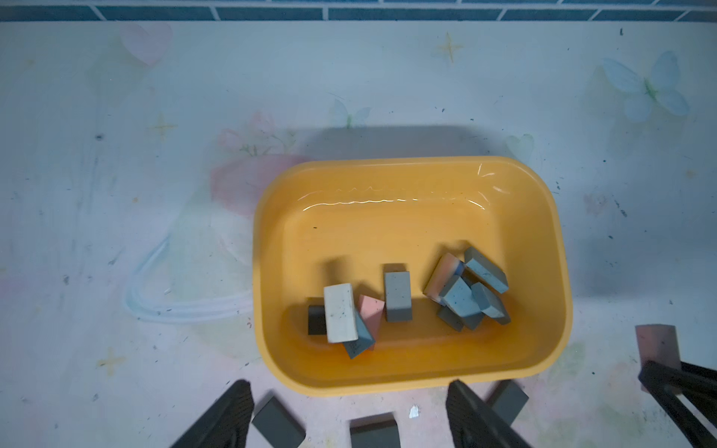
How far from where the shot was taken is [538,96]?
292mm

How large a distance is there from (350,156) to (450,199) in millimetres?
113

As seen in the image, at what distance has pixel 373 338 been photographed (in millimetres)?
234

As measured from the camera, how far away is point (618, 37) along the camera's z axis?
31.1 cm

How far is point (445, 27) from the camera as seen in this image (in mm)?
294

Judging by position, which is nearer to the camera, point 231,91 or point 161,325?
point 161,325

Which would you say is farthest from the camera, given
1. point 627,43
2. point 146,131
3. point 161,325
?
point 627,43

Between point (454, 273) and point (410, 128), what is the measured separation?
0.151m

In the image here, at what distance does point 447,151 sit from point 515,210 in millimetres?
89

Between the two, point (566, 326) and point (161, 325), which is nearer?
point (566, 326)

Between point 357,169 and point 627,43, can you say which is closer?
point 357,169

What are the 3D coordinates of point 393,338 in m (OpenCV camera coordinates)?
(0.040, 0.094, 0.243)

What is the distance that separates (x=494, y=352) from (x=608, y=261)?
0.178m

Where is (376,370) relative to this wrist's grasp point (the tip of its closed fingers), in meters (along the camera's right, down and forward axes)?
(0.019, 0.052, 0.107)

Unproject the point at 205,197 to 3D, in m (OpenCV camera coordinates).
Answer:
(-0.146, -0.035, 0.251)

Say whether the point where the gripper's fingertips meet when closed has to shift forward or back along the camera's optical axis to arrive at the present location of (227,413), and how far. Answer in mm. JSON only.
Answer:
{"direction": "back", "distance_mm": 23}

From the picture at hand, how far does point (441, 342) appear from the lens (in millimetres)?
244

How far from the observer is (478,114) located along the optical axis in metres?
0.283

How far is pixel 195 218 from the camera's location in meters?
0.247

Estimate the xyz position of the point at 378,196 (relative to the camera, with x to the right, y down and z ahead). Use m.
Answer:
(0.026, -0.036, 0.251)

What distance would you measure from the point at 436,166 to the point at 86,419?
37.0cm

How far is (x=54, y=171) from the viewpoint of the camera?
244 millimetres

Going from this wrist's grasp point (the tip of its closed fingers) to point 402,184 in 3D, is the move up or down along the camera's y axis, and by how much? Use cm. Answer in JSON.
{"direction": "up", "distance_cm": 9.4}

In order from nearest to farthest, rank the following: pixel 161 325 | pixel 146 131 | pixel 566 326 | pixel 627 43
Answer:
pixel 566 326
pixel 161 325
pixel 146 131
pixel 627 43

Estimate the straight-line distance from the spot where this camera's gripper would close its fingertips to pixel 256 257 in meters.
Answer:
0.120

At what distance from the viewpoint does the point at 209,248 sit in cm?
24.5

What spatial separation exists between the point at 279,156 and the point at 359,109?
3.89 inches
